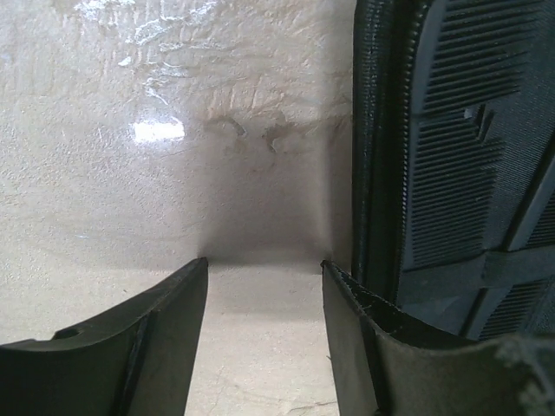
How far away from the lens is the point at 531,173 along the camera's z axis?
112 millimetres

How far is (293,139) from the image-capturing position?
118mm

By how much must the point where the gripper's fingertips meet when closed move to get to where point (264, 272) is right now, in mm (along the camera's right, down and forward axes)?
(0, 4, 5)

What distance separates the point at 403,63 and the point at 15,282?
185mm

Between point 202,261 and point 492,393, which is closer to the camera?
point 492,393

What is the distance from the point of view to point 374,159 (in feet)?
0.356

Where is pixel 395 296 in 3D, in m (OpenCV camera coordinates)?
(0.045, 0.035, 0.136)

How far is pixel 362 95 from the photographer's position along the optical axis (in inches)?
3.91

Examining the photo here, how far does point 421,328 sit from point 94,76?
0.118 m

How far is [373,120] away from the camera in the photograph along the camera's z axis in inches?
3.99

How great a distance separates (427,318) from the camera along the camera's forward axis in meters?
0.147

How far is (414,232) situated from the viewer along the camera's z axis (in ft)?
0.391

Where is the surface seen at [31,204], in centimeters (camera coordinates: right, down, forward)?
(-9.9, -0.3, 13.2)

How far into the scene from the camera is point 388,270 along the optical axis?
0.130 metres

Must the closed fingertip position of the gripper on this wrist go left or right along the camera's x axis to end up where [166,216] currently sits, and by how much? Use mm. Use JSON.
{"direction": "left", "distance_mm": 39}

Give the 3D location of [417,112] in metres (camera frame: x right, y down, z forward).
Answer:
(0.038, -0.028, 0.096)

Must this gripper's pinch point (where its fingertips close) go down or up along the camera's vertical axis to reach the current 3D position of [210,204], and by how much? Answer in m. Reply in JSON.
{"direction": "up", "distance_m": 0.027}

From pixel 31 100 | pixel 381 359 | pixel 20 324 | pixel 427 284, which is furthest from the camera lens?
pixel 20 324

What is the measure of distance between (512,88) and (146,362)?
12.2 cm

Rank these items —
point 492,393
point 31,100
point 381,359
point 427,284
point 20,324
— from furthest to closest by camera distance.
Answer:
1. point 20,324
2. point 427,284
3. point 31,100
4. point 381,359
5. point 492,393

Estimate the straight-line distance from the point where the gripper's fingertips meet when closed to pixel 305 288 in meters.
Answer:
0.025

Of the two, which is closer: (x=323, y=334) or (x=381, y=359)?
(x=381, y=359)

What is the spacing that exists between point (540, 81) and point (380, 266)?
77 mm

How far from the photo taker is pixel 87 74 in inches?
4.14

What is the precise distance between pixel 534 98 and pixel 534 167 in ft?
0.081

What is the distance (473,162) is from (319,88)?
0.180 ft

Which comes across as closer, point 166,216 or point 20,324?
point 166,216
